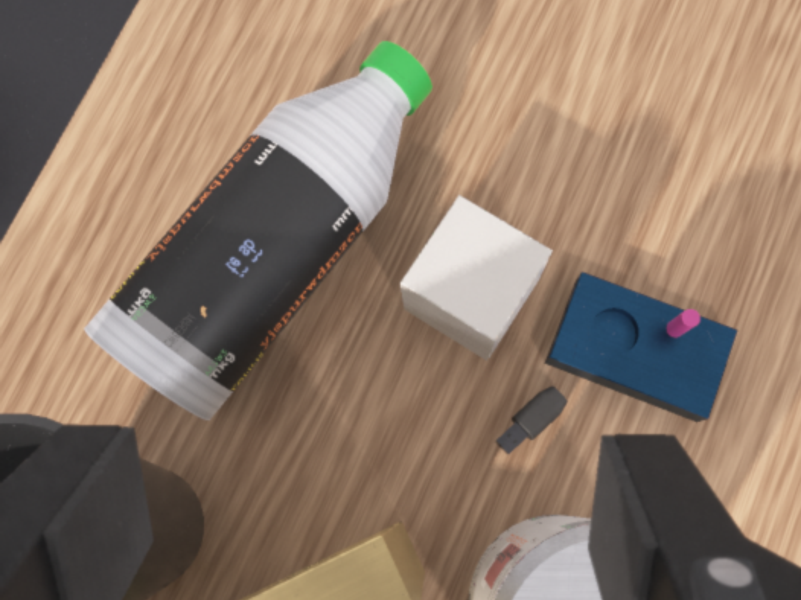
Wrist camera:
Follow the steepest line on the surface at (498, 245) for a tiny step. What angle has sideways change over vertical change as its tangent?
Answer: 90°
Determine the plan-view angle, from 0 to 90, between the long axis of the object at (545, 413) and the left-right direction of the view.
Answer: 42°
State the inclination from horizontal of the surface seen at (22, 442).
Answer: 84°
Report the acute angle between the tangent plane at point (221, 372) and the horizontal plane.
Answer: 65°
